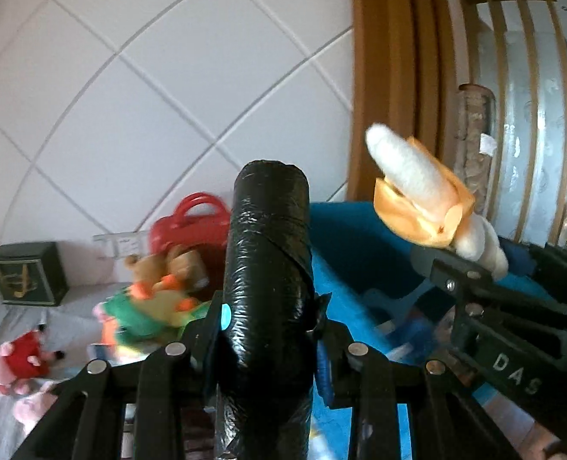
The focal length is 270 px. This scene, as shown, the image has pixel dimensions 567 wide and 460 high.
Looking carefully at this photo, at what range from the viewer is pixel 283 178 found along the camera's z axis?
0.389 ft

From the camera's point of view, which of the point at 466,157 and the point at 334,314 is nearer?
the point at 334,314

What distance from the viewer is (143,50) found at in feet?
1.79

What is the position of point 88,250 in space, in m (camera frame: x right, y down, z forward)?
(-0.612, 0.066, 0.674)

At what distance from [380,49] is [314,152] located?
0.44 meters

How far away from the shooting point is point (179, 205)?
2.162 ft

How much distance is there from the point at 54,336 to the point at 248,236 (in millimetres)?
741

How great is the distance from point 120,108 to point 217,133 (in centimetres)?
30.1

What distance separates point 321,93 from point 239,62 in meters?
0.28

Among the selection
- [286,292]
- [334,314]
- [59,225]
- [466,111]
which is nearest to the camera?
[286,292]

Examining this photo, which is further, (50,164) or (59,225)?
(59,225)

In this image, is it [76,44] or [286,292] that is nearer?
[286,292]

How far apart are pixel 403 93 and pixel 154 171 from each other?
0.82 m

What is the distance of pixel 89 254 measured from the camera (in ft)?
2.23

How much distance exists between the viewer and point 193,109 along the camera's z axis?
669 millimetres

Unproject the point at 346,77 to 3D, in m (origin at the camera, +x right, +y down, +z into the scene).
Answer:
(0.225, -0.527, 0.794)

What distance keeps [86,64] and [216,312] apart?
0.83m

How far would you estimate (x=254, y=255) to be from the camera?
10.0cm

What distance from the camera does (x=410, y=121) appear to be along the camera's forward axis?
0.77 meters

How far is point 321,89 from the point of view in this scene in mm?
783

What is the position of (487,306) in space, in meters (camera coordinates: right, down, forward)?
(0.080, 0.029, 0.078)

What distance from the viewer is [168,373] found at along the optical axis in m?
0.06

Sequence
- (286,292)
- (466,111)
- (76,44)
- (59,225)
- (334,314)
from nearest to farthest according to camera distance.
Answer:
(286,292) < (334,314) < (76,44) < (59,225) < (466,111)
